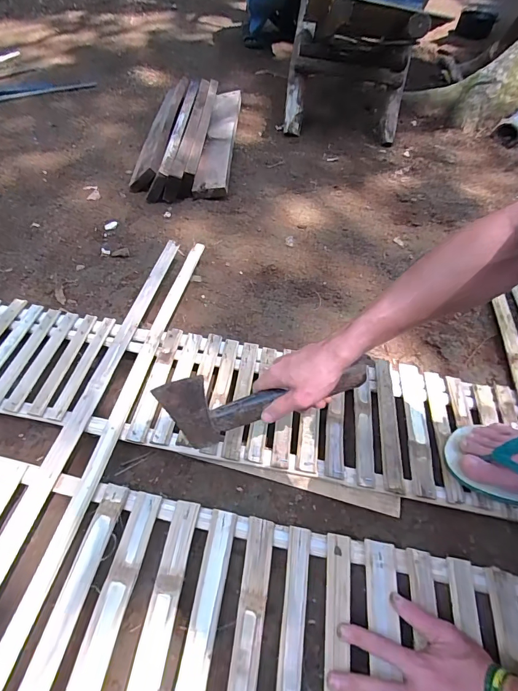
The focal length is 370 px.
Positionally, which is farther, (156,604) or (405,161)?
(405,161)

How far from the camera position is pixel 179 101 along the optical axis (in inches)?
49.83

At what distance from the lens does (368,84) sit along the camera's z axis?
1350 millimetres

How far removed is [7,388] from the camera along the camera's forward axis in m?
0.60

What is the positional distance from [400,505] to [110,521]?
0.40 meters

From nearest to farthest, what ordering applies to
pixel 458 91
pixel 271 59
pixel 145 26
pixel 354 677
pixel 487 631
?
pixel 354 677
pixel 487 631
pixel 458 91
pixel 271 59
pixel 145 26

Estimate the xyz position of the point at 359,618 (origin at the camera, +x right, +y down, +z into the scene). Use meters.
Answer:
(0.118, 0.324, 0.486)

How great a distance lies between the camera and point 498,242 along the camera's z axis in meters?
0.38

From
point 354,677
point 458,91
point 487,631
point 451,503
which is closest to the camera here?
point 354,677

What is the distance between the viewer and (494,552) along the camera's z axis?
547mm

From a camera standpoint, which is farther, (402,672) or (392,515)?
(392,515)

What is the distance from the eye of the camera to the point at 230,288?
0.83 meters

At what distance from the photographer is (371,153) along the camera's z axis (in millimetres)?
1253

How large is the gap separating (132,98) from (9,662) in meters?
1.74

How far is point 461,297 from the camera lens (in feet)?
1.37

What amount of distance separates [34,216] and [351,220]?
2.868 feet

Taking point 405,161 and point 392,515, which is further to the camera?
point 405,161

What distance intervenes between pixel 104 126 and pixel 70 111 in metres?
0.19

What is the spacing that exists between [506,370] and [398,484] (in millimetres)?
320

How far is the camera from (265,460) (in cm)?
57.4

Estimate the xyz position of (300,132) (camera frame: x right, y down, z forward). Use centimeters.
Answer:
(14.9, -79.2, 131.3)

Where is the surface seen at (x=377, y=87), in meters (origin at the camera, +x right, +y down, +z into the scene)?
(0.454, -0.999, 1.375)

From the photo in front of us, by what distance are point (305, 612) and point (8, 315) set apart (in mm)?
698
